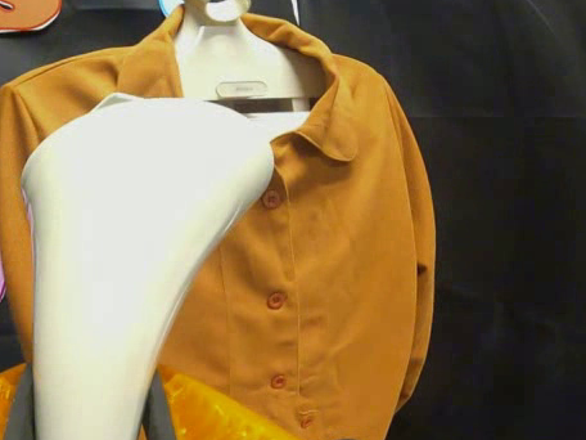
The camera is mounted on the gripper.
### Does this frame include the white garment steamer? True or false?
True

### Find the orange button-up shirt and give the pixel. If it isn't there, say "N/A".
(315, 247)

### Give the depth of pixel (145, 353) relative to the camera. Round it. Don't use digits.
Twelve centimetres

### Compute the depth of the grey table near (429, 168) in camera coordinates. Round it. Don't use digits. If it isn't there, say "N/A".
N/A

